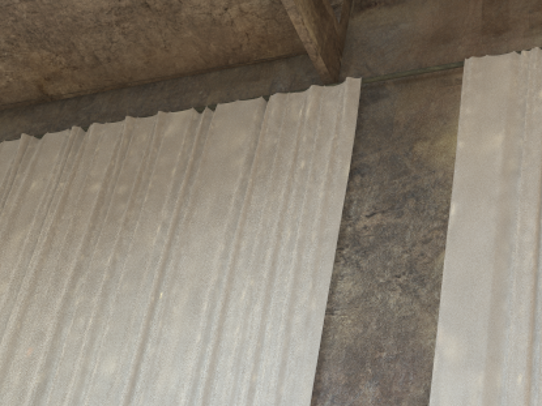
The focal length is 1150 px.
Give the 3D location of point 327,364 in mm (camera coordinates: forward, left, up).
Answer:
(8839, -435, -1256)

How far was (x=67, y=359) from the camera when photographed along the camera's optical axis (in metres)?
9.74

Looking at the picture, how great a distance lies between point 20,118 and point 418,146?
4.76 metres

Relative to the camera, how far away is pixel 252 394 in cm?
874

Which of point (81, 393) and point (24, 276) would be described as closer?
point (81, 393)

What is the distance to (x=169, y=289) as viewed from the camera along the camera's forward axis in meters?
9.80

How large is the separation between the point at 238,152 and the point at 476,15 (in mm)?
2586

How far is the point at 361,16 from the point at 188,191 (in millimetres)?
2551

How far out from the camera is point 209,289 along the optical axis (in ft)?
31.5

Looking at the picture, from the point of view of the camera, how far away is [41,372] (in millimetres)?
9752

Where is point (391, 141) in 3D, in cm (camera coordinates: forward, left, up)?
(1016, -107, 54)

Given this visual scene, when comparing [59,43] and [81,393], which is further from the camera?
[59,43]

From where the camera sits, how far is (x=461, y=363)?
26.8 ft

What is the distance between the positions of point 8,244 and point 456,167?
172 inches

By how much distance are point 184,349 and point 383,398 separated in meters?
1.79

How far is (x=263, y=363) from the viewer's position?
8.92 m

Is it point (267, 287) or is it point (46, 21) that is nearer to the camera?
point (267, 287)

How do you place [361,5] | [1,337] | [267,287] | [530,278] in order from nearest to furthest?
[530,278]
[267,287]
[1,337]
[361,5]

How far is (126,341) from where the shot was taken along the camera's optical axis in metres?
9.65

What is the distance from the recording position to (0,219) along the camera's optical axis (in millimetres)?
11313

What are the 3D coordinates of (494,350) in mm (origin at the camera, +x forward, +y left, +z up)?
(8119, -1607, -1062)

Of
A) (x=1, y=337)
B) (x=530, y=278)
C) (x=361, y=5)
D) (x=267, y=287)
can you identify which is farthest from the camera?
(x=361, y=5)

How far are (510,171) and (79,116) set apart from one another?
5.00 meters
